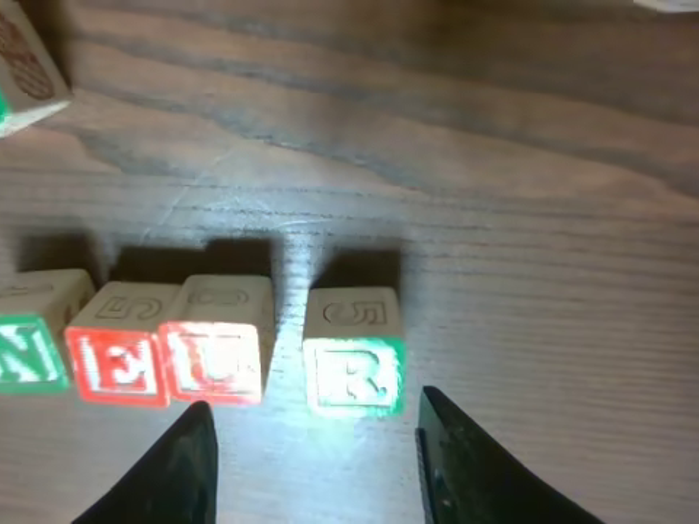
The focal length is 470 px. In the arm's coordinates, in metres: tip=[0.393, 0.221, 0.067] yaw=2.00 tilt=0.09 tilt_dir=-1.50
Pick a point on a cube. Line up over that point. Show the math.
Cube: pixel (10, 328)
Spot straight below the gripper: (320, 294)
Gap right in the image: about -0.093 m
Gap up in the image: about -0.007 m
Image right, in the arm's axes = (cos(yaw), sin(yaw)) = (cos(2.00), sin(2.00)) = (-0.416, 0.909)
Image up, in the arm's axes = (-sin(yaw), cos(yaw)) = (-0.909, -0.416)
Move = gap right * image right + gap up * image up = -0.093 * (-0.416, 0.909) + (-0.007) * (-0.909, -0.416) = (0.045, -0.082) m
Goal = tip + move = (0.393, 0.221) + (0.045, -0.082) = (0.438, 0.139) m
Length of the move = sqrt(0.045^2 + (-0.082)^2) = 0.094 m
Lined up already (within 0.02 m)? 0.094 >= 0.02, so no
